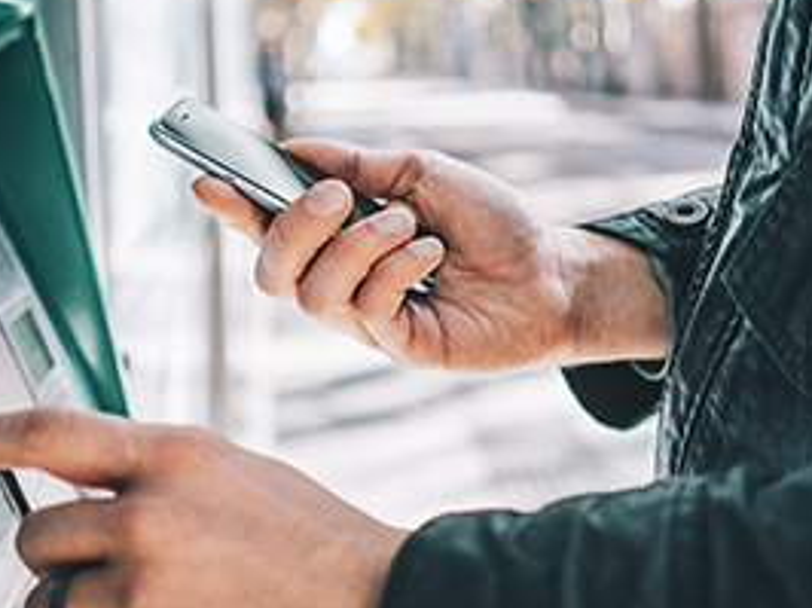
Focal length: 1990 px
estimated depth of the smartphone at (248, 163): 31.3in.
